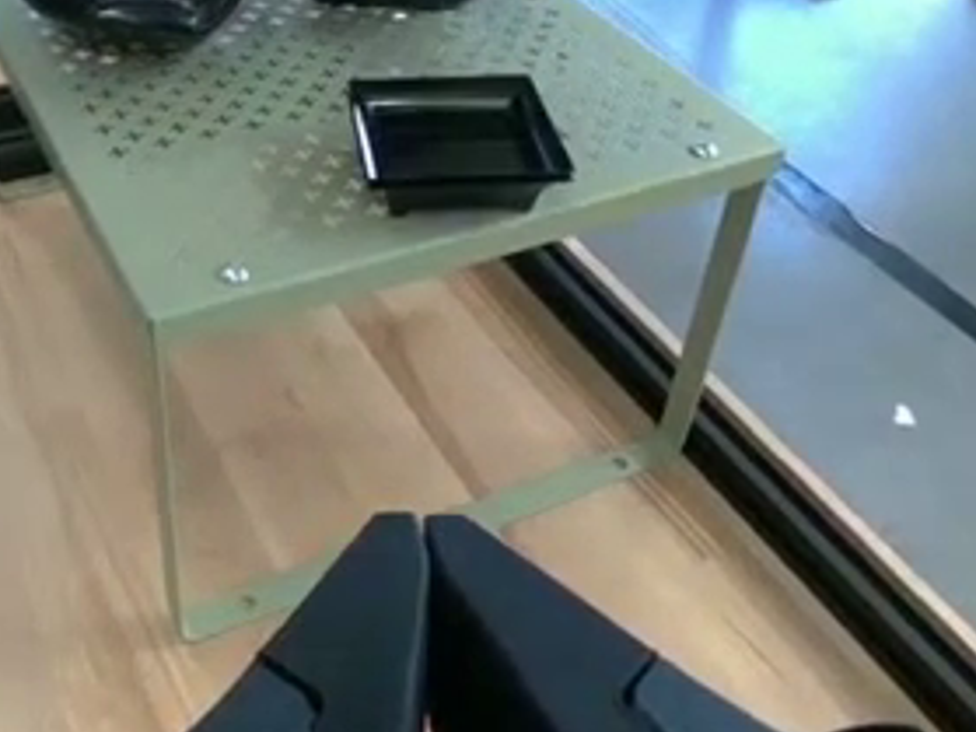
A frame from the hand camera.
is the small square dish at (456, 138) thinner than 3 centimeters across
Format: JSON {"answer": false}
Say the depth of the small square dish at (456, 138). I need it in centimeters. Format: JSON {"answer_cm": 36.3}
